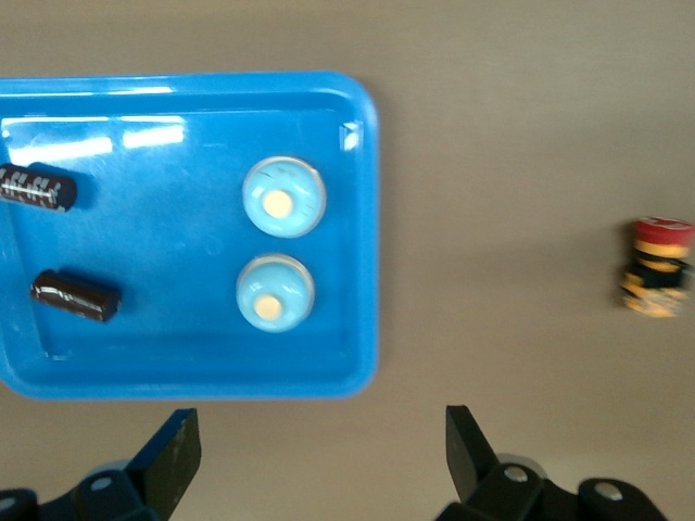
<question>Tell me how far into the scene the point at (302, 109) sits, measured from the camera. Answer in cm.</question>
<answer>32.9 cm.</answer>
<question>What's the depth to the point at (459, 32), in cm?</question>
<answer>31.4 cm.</answer>
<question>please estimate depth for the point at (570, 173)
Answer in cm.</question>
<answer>34.2 cm.</answer>
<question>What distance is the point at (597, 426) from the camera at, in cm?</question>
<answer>41.0 cm.</answer>
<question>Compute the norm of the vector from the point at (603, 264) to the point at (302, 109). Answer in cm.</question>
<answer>28.7 cm.</answer>
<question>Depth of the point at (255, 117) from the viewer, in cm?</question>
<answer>33.1 cm.</answer>
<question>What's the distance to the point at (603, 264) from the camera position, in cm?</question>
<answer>36.3 cm.</answer>
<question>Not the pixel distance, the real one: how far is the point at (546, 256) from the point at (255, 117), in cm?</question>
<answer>27.0 cm.</answer>
